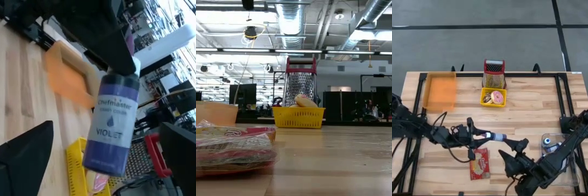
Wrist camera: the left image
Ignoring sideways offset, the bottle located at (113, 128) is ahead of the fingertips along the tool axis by 2.2cm.
